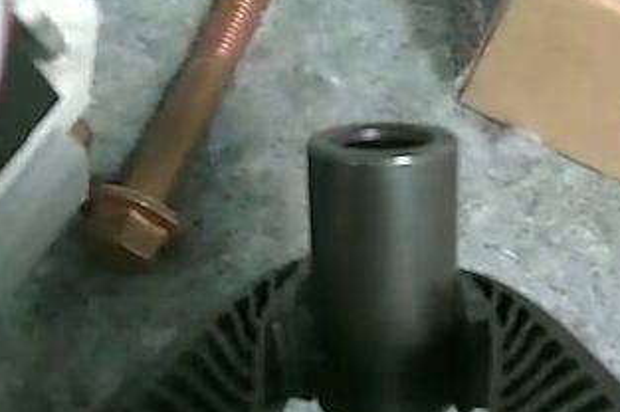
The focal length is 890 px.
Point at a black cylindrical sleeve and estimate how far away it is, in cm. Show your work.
Pixel: (383, 208)
Edge pixels: (305, 280), (455, 272)
Size in the image = sqrt((455 - 305)^2 + (280 - 272)^2) = 150 px
Actual size ≈ 2.0 cm
Depth = focal length * actual size / size in the image = 890 * 2.0 / 150 = 11.9 cm
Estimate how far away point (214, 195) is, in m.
0.18
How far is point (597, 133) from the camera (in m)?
0.19
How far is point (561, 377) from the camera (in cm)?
10.3
